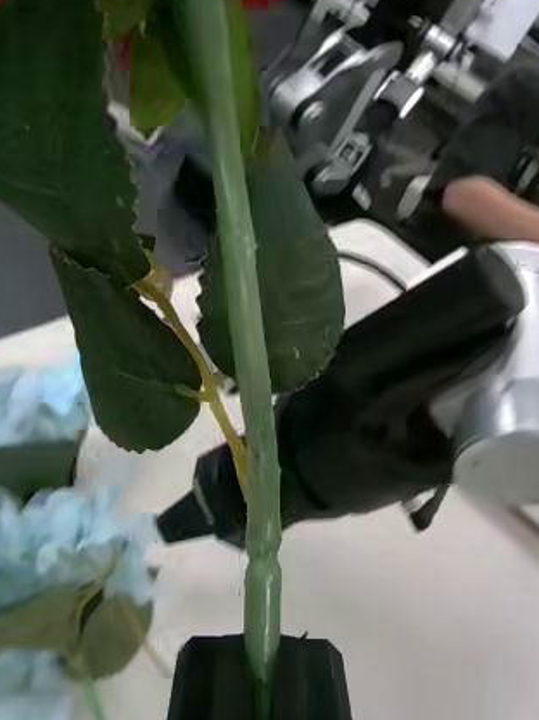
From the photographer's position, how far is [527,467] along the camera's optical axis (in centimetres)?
30.4

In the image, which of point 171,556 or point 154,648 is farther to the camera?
point 171,556

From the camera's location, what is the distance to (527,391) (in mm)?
297

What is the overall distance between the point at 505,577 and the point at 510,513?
9.6 cm

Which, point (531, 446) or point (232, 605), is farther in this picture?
point (232, 605)

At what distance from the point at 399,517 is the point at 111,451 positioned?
0.296 metres

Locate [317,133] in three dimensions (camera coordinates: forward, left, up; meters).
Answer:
(2.225, -0.159, 0.759)

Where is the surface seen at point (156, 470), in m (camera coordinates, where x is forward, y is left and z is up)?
(0.596, 0.099, -0.095)

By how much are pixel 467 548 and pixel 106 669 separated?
39.5 cm

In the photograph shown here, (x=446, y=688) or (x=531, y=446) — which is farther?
(x=446, y=688)

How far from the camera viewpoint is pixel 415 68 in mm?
2072

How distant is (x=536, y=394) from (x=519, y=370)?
1.4 cm

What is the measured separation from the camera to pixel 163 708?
45.8 centimetres

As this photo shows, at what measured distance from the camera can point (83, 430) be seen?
47.6cm

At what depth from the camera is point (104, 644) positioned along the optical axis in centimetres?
46.3

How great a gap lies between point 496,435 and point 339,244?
2.667ft

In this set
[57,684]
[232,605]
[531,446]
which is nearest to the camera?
[531,446]

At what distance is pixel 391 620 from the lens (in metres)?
0.594

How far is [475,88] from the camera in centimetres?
282.1

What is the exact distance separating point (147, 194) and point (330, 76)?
78.2 cm

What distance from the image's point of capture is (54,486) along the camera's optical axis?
46.1cm

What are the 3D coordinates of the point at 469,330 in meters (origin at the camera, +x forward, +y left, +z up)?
(0.313, -0.092, 0.014)

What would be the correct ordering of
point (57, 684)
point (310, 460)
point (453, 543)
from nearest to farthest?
1. point (310, 460)
2. point (57, 684)
3. point (453, 543)
